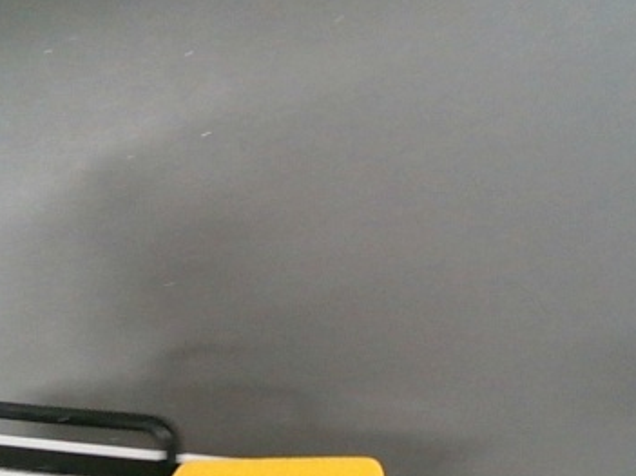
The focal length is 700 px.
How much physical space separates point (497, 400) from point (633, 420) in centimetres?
9.6

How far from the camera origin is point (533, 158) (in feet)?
1.579

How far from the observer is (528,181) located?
1.586 feet

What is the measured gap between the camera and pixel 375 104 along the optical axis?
49.2cm

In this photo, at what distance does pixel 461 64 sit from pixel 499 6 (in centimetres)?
4.2

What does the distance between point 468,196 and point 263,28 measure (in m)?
0.182

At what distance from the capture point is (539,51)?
47.5 cm

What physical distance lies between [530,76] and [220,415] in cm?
32.7

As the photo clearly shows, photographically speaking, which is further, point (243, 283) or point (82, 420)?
point (243, 283)

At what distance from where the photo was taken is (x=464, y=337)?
19.62 inches

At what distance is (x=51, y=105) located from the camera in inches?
20.60

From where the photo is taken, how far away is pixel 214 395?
52.7 centimetres

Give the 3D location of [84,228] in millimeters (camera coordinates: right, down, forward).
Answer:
(-176, -6, 529)

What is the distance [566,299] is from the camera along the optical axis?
487mm

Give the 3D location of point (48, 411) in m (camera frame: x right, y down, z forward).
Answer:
(-0.155, 0.100, 0.391)

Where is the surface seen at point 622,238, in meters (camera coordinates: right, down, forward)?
(0.205, 0.001, 0.478)

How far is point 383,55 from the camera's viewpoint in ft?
1.602

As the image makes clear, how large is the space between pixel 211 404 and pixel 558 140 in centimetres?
31.4

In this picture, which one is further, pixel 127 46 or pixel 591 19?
pixel 127 46

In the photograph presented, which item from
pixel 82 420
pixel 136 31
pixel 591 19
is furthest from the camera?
pixel 136 31

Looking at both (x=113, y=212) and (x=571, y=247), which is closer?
(x=571, y=247)

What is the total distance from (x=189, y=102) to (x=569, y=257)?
0.941ft

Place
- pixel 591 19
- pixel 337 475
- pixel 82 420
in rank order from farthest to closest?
pixel 591 19 > pixel 82 420 > pixel 337 475
